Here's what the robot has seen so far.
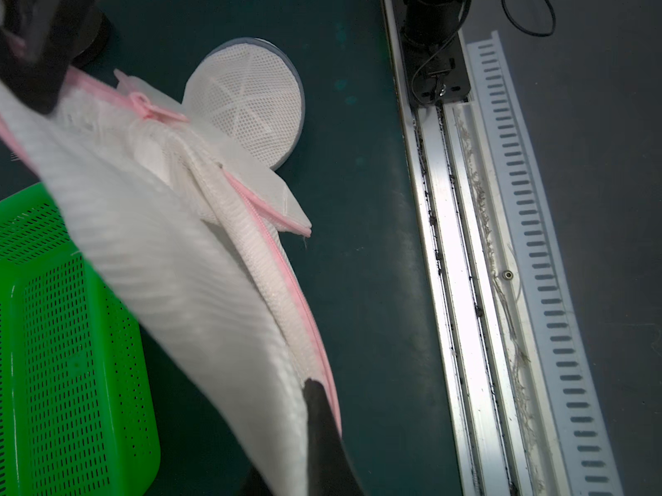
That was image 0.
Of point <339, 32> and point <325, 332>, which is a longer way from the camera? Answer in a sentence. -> Between point <339, 32> and point <325, 332>, the greater distance from the camera belongs to point <339, 32>.
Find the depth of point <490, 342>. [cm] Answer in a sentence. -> Relative to the camera, point <490, 342> sits at a depth of 30.9 centimeters.
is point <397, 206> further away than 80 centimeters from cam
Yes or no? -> no
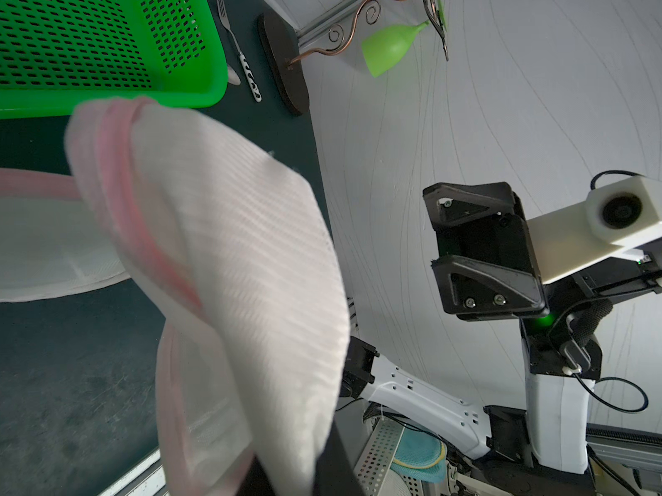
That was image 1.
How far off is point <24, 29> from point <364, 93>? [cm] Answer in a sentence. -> The segment joining point <364, 93> and point <24, 29> has a length of 67.8 centimeters.
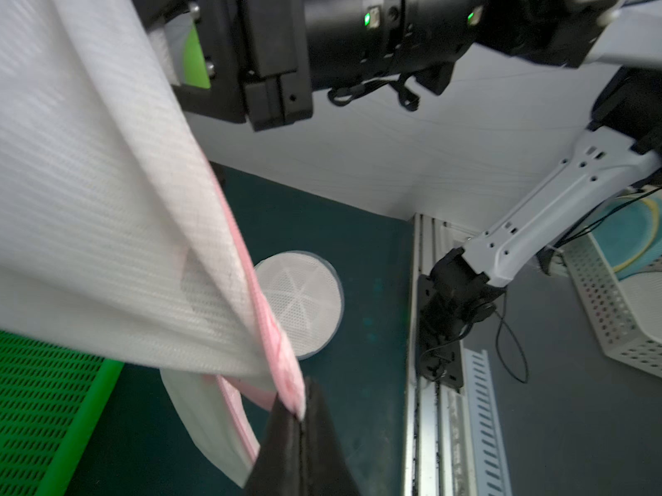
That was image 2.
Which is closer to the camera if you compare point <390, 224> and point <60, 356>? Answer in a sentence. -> Of point <390, 224> and point <60, 356>, the shallower in depth is point <60, 356>.
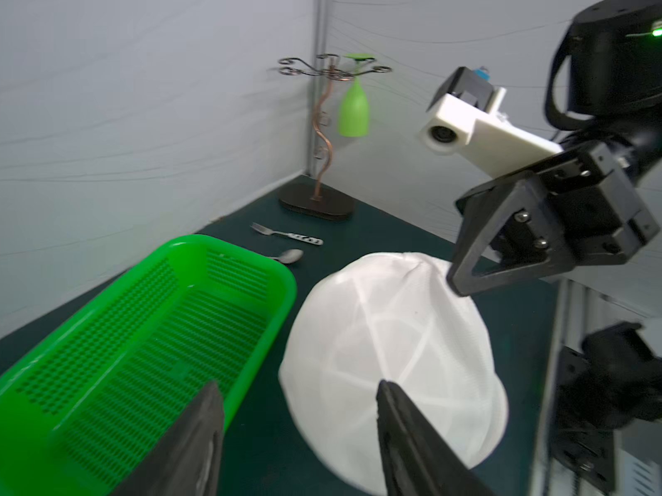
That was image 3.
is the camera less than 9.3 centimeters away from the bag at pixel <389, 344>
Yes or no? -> no
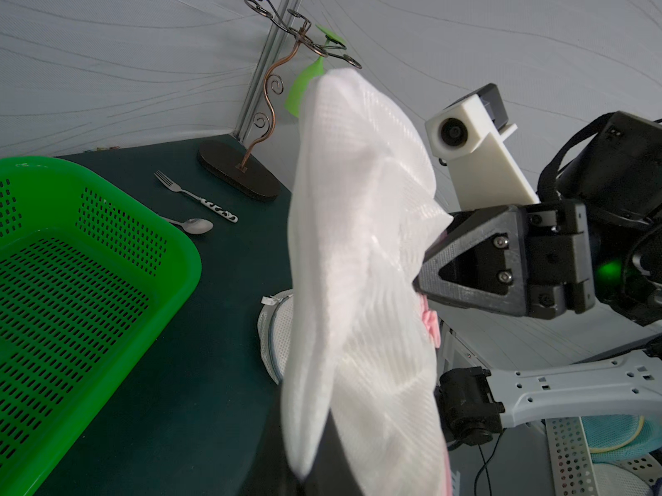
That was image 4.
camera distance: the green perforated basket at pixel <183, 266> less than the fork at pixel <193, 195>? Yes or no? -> yes
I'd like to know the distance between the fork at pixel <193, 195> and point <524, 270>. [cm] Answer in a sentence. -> distance from the fork at pixel <193, 195> to point <524, 270> is roughly 55.2 centimeters
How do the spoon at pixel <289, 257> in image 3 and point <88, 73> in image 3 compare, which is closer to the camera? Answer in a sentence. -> Looking at the spoon at pixel <289, 257> in image 3 and point <88, 73> in image 3, the camera sits closer to point <88, 73> in image 3.
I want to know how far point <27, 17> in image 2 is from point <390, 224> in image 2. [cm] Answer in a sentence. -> The vector from point <27, 17> in image 2 to point <390, 224> in image 2 has a length of 67.0 centimeters.
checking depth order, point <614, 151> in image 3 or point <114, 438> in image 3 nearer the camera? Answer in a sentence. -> Of point <614, 151> in image 3 and point <114, 438> in image 3, the shallower in depth is point <614, 151> in image 3.
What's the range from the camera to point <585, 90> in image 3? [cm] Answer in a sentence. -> Point <585, 90> in image 3 is at a depth of 20.1 centimeters.
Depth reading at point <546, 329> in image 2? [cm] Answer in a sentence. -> From the lens, point <546, 329> in image 2 is about 57.2 centimeters away.
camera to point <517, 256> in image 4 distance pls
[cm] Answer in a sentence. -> From where the picture was taken, point <517, 256> in image 4 is about 17.1 centimeters away.
